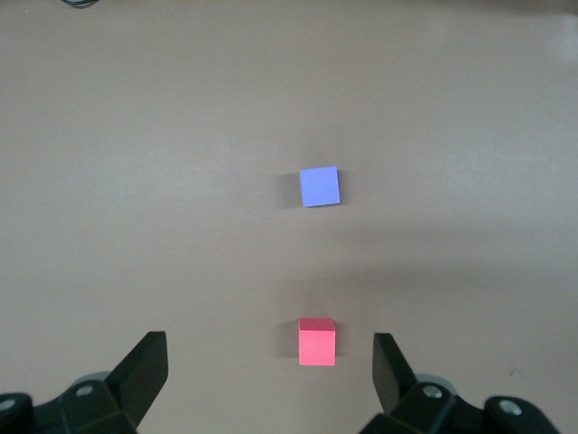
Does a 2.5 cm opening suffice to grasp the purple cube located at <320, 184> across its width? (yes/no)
no
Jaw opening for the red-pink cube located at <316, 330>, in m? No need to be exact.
Somewhere near 0.06 m.
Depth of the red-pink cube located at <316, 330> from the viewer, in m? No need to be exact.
About 0.60 m from the camera.
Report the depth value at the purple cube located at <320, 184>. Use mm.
578 mm from the camera.
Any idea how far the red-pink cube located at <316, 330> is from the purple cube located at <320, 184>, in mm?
Straight line: 248 mm.
